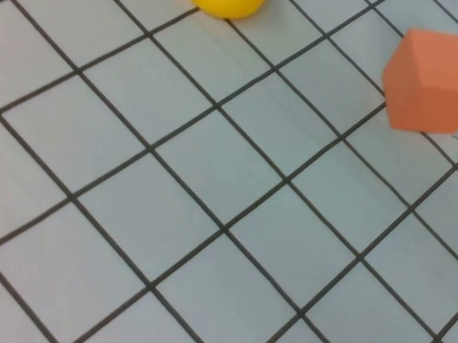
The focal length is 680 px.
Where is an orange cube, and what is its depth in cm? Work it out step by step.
Location: (434, 86)
Opposite edges: (430, 132), (439, 33)
Size in pixels = sqrt((439 - 430)^2 + (132 - 33)^2) = 99 px
True size ≈ 5.0 cm
Distance from the camera = focal length * true size / size in pixels = 680 * 5.0 / 99 = 34.3 cm
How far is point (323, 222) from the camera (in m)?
0.312
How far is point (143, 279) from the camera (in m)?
0.274
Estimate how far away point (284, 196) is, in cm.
31.2
